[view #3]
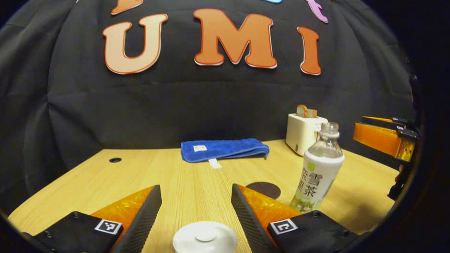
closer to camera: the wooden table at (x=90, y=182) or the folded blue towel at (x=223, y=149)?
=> the wooden table
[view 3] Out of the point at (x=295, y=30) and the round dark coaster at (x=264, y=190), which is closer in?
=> the round dark coaster at (x=264, y=190)
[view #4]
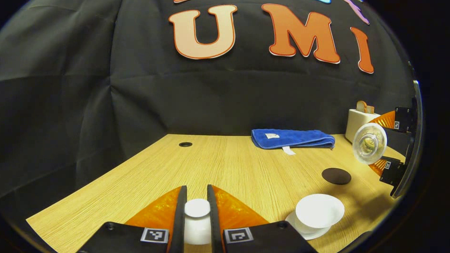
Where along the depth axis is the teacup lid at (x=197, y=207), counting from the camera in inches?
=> 4 inches
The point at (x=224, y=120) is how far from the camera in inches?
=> 27 inches
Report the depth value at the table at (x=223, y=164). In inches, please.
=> 18 inches
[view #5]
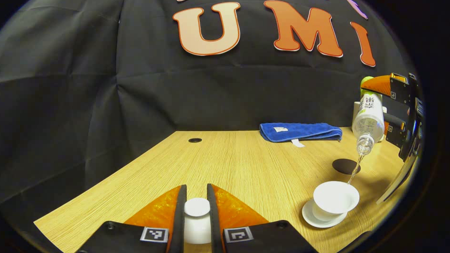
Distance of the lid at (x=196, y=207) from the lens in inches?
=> 4 inches
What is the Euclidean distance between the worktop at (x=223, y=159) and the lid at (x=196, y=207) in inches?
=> 14 inches
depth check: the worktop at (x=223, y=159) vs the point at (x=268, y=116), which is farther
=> the point at (x=268, y=116)
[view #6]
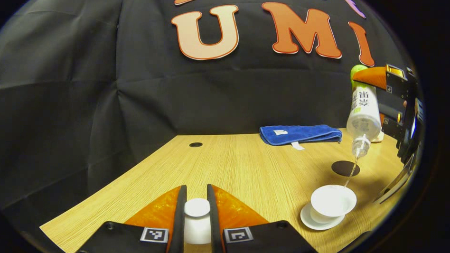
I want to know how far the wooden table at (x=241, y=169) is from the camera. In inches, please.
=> 16 inches
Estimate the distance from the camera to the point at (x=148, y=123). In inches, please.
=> 26 inches
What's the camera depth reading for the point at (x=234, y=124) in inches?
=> 28 inches
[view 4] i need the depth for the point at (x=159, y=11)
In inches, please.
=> 18 inches
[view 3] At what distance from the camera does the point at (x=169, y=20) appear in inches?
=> 18 inches
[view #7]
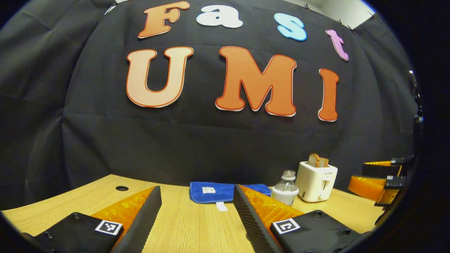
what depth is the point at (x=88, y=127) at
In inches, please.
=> 19 inches
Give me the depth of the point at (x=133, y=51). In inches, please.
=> 21 inches
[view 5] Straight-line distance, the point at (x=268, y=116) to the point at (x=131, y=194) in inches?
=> 24 inches
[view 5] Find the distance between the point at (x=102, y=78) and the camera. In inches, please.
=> 18 inches
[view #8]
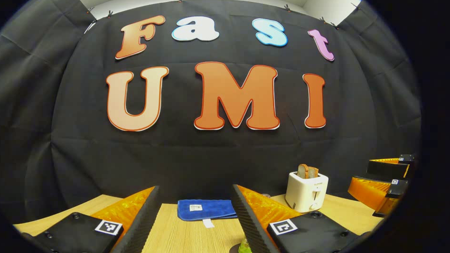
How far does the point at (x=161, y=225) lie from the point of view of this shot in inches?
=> 16 inches
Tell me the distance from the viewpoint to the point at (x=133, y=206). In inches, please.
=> 3 inches
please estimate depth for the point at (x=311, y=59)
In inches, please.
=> 25 inches
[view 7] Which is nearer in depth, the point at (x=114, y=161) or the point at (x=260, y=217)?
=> the point at (x=260, y=217)
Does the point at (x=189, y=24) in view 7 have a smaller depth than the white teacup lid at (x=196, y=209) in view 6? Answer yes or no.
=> no
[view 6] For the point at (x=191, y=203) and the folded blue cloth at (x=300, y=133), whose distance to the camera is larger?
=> the folded blue cloth at (x=300, y=133)
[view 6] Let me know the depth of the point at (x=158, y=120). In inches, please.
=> 27 inches
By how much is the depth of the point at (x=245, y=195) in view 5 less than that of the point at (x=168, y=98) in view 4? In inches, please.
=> 14 inches
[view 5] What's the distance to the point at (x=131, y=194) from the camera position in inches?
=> 9 inches
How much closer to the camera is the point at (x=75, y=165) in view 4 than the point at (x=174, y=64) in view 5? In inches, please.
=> 9 inches
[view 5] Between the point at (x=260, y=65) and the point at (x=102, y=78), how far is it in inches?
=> 27 inches
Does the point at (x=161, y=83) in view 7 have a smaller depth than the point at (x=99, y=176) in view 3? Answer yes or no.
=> no
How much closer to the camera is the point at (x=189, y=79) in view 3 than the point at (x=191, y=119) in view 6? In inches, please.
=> 5 inches
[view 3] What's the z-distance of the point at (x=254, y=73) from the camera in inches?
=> 23 inches
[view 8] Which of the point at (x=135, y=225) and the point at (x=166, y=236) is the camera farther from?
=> the point at (x=166, y=236)
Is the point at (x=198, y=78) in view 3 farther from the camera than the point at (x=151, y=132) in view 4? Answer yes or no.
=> no
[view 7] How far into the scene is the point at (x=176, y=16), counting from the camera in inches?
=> 22 inches
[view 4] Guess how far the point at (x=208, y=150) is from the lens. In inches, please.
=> 21 inches
